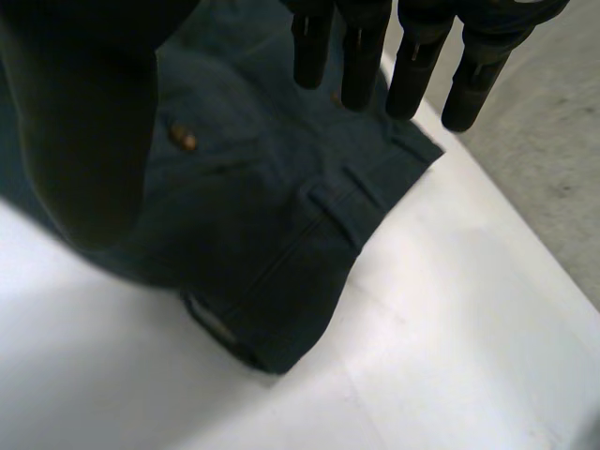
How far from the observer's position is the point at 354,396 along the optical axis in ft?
0.653

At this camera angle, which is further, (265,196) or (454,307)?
(454,307)

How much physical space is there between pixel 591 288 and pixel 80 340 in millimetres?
682

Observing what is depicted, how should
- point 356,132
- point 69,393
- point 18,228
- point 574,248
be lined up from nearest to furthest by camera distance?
point 69,393 < point 18,228 < point 356,132 < point 574,248

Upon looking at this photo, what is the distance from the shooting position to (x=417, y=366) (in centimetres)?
24.2

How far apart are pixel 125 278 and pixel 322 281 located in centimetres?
11.4

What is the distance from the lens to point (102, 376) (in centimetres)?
13.8

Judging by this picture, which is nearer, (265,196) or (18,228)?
(18,228)

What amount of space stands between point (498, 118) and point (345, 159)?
0.449 meters

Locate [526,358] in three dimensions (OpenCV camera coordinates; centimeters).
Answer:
(20.7, 12.3, 32.9)

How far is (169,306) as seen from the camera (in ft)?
0.558

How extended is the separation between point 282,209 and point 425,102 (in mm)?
574

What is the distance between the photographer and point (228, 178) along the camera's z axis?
0.789 feet

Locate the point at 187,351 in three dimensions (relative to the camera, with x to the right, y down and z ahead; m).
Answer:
(-0.048, 0.057, 0.163)

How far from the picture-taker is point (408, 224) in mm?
351

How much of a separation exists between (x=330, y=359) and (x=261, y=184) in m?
0.122

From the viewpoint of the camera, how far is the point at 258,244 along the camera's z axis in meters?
0.221

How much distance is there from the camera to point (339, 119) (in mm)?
375

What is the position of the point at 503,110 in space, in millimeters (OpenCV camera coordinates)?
(357, -192, 631)

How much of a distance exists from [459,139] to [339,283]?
1.835 feet

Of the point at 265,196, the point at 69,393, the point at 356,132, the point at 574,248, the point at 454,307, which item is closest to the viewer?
the point at 69,393

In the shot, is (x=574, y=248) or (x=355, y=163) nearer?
(x=355, y=163)

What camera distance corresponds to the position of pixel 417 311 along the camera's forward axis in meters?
0.277
